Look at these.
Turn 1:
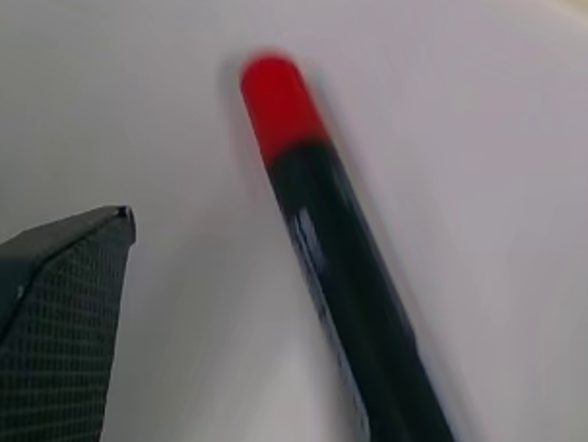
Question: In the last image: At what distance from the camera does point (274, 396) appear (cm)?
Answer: 17.8cm.

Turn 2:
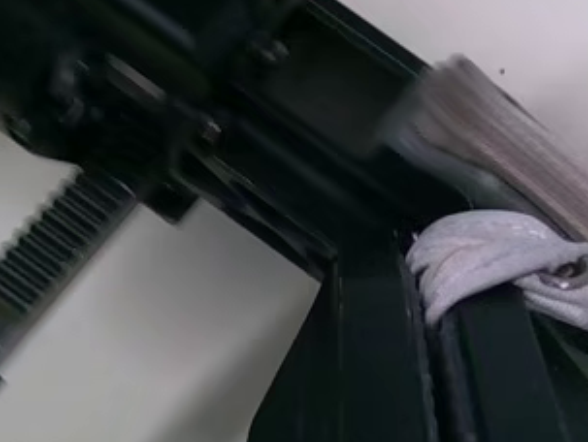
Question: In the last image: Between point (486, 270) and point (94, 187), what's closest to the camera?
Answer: Point (486, 270).

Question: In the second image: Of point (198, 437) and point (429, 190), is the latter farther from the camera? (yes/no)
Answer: No.

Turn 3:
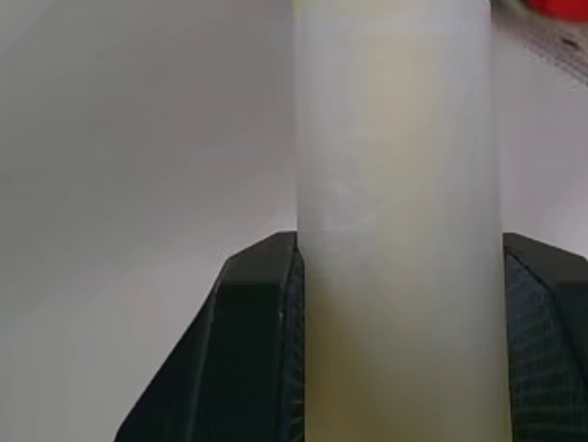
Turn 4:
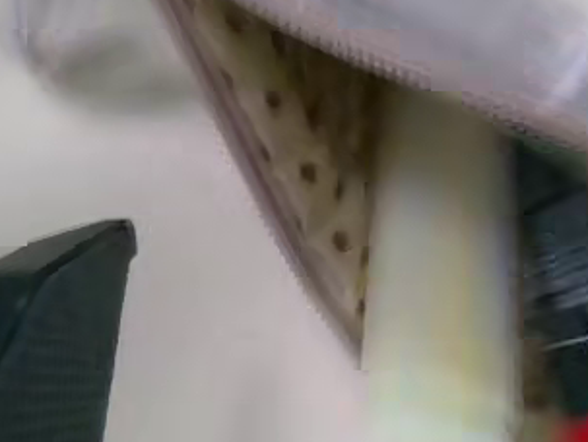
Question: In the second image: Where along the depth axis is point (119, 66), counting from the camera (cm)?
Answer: 9.5cm.

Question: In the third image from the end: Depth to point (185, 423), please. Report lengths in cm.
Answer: 15.6cm.

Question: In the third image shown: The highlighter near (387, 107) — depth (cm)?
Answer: 8.8cm.

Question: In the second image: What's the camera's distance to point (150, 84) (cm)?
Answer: 9.6cm.

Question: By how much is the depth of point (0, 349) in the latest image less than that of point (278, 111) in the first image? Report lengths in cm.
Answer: 12.9cm.

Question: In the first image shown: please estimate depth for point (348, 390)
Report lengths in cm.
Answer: 16.7cm.

